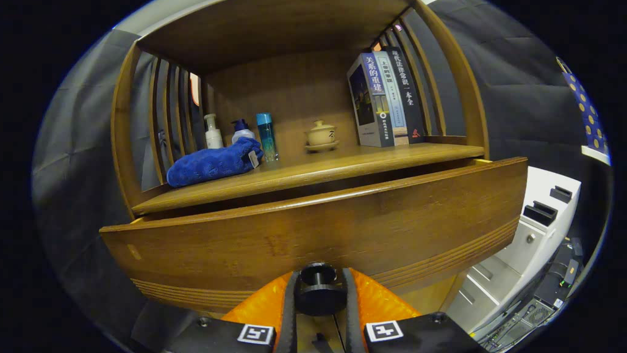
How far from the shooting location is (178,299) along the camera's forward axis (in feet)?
0.45

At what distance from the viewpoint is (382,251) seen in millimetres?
139

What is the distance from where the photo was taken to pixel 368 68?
0.36 meters

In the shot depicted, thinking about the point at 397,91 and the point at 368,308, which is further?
the point at 397,91

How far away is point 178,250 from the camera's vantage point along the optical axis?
13.3 centimetres

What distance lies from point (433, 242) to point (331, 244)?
92 millimetres

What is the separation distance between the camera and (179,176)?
0.34 meters

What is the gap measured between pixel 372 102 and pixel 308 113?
0.774 feet

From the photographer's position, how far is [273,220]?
0.13 metres

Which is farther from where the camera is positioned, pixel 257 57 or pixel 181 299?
pixel 257 57

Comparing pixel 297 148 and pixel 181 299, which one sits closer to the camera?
pixel 181 299

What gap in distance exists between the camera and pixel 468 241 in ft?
0.48

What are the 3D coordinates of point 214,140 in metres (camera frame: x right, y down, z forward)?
(-0.281, -0.122, 0.514)

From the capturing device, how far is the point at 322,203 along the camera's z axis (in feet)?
0.43

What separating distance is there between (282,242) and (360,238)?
0.06 metres

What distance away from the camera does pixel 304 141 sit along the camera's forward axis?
58.1cm

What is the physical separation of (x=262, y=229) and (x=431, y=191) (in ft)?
0.43

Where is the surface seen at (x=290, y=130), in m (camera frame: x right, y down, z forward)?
(-0.068, -0.157, 0.575)

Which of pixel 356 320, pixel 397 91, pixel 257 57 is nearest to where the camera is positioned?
pixel 356 320

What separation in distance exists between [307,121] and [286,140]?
3.50 inches

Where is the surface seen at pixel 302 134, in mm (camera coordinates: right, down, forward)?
(-34, -142, 578)

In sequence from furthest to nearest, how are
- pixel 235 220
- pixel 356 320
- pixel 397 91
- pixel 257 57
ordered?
pixel 257 57 > pixel 397 91 > pixel 235 220 > pixel 356 320

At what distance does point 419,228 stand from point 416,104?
37.2 cm
